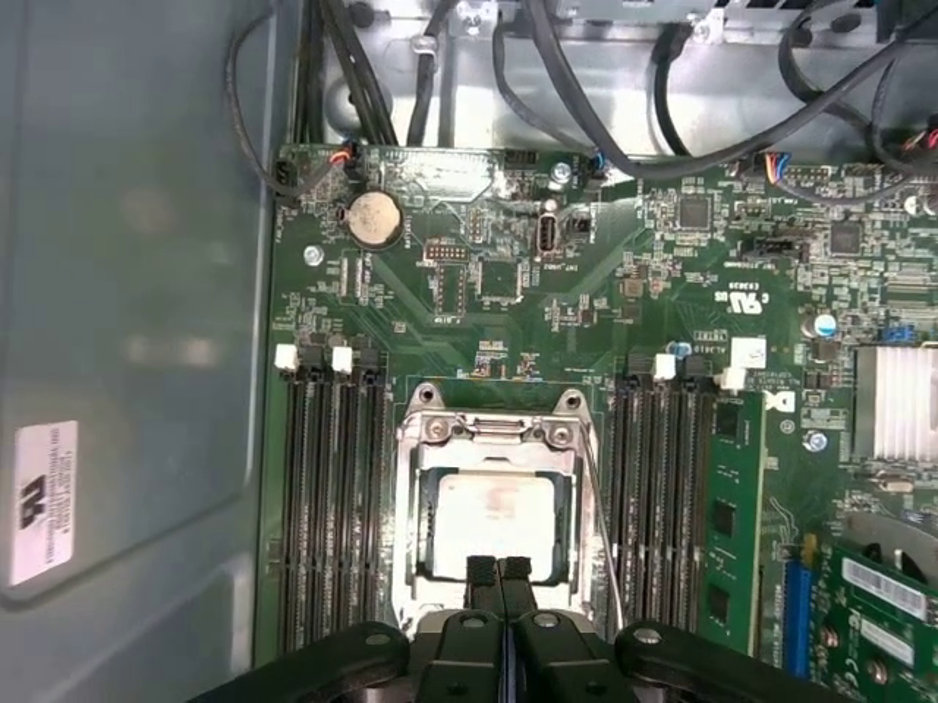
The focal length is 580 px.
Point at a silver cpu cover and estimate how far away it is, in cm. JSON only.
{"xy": [493, 482], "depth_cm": 21.3}
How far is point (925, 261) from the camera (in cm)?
21.9
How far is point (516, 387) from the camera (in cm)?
22.2
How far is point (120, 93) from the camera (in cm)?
13.1
